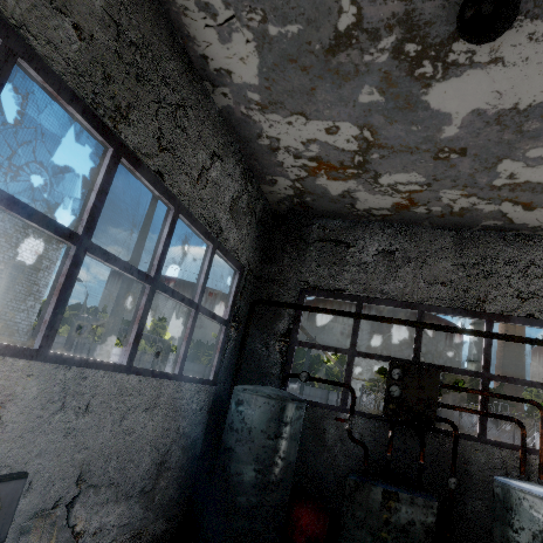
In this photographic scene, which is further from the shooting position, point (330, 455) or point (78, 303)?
point (78, 303)

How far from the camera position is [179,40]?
16.8 feet

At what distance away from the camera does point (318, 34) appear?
4587 millimetres

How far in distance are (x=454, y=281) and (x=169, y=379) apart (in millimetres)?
5921

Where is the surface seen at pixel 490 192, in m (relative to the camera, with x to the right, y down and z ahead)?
(3.96, -1.41, 6.61)

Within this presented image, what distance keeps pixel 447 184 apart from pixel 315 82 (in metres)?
3.11

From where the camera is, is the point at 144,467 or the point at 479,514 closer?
the point at 144,467

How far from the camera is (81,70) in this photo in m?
3.77

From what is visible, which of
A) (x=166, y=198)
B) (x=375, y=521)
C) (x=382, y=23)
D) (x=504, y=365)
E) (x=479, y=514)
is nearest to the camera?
(x=382, y=23)

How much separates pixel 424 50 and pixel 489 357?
5565 mm

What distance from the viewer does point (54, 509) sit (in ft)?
12.9

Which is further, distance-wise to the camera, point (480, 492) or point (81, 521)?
point (480, 492)

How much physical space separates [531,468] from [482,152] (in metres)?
5.48

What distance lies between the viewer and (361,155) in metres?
6.49

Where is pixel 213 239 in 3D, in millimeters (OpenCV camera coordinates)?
(-990, -549, 6651)

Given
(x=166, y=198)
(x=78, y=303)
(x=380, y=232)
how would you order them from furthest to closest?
(x=78, y=303) → (x=380, y=232) → (x=166, y=198)

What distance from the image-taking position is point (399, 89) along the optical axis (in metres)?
5.03

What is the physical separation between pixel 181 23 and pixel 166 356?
3825 cm

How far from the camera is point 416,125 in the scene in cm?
556

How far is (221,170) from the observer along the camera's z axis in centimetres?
658

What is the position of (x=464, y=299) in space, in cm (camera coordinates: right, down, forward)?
(398, 58, 749)

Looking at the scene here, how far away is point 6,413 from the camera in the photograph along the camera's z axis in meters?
3.37

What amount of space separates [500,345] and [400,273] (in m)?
69.8
